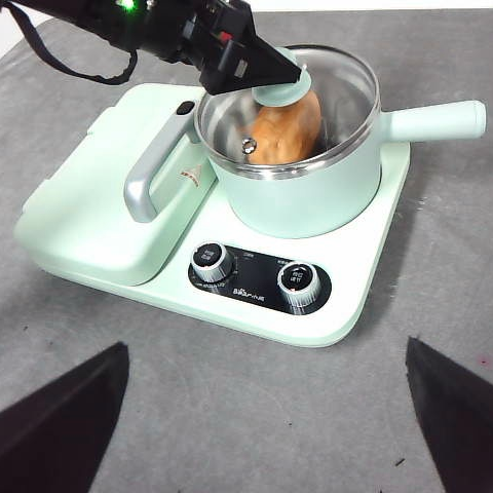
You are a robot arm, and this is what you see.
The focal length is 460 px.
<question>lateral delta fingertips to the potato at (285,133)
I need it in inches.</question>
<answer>0.6 in to the right</answer>
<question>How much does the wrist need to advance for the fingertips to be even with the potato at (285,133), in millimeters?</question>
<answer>approx. 293 mm</answer>
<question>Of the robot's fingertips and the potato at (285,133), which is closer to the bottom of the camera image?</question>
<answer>the robot's fingertips</answer>
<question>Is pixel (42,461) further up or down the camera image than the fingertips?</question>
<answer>down</answer>
